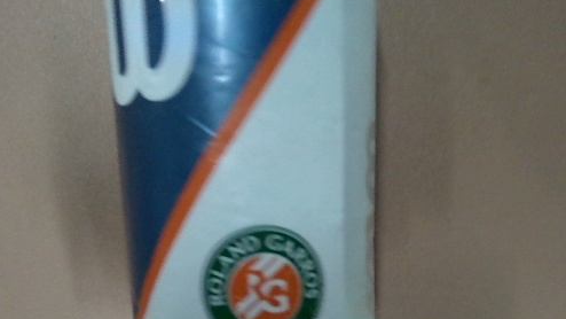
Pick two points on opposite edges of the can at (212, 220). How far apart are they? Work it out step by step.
True span ~ 6.2 cm
Endpoints: (126, 220), (371, 220)
Span in the image = 371 - 126 = 245 px
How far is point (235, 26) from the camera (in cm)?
9.2
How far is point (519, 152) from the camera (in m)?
0.172
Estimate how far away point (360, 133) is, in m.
0.107
